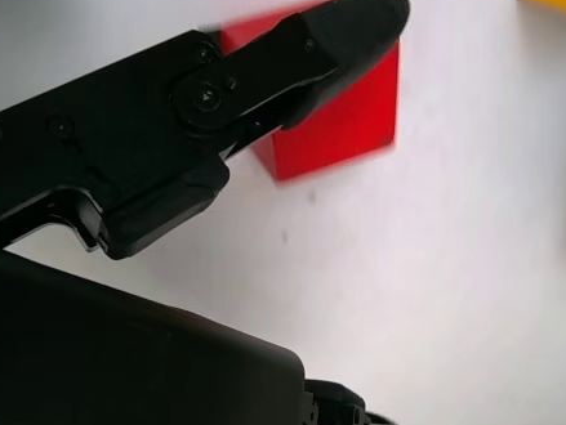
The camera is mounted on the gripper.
* **depth of point (164, 299):** 26.0 cm
* **farther target (point (370, 392), point (168, 244)):** point (370, 392)
* **how much farther point (285, 294) is than point (271, 204):** 4.3 cm
* **point (472, 19) depth value:** 23.7 cm
* **depth of point (450, 37):** 23.8 cm
* **point (271, 204) / point (450, 37) distance:** 11.3 cm
* **Distance (point (370, 392), point (164, 299)):** 21.6 cm
